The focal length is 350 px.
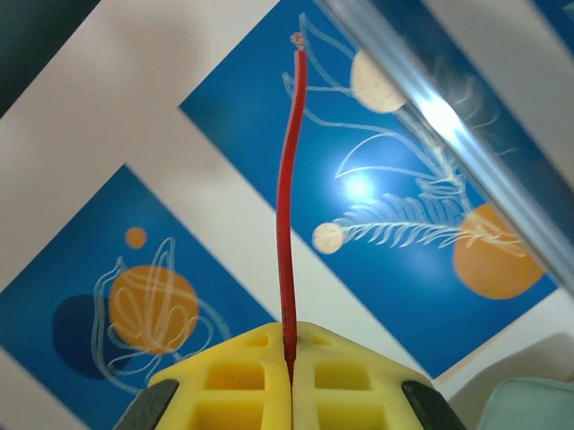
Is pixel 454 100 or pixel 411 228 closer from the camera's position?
pixel 454 100

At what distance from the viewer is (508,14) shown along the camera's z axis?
28.8 centimetres

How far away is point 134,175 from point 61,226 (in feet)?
0.516

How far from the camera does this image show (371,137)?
529 mm

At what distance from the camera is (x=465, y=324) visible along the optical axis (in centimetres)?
57.5

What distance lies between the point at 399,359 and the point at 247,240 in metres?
0.326

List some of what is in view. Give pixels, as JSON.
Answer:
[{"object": "red wire", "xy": [287, 225]}]

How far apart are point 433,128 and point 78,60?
1.787ft

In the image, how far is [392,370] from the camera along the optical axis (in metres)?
0.068

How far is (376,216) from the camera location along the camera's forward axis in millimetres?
550

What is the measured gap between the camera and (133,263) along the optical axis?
1.931 feet

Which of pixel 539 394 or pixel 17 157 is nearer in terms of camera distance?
pixel 539 394

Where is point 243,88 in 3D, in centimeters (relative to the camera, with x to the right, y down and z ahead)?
(-6.3, -19.0, 52.7)

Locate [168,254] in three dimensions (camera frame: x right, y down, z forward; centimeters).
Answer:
(-19.4, 6.6, 58.2)

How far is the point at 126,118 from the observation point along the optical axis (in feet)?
1.791

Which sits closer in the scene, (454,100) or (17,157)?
(454,100)

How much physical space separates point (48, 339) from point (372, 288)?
1.889ft

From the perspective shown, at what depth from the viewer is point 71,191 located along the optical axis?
572mm
